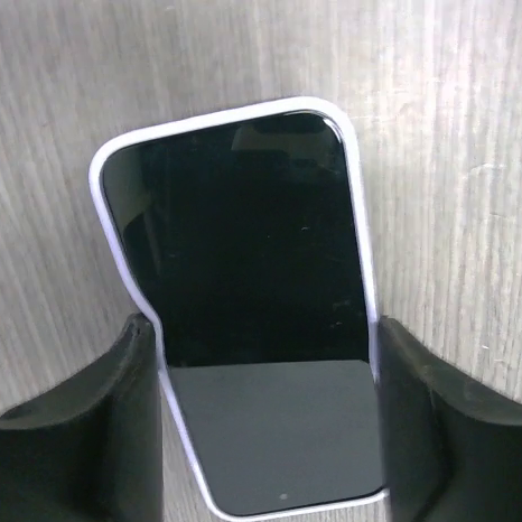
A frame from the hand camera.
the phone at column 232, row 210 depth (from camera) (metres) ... 0.131
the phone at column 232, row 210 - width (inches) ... 2.9
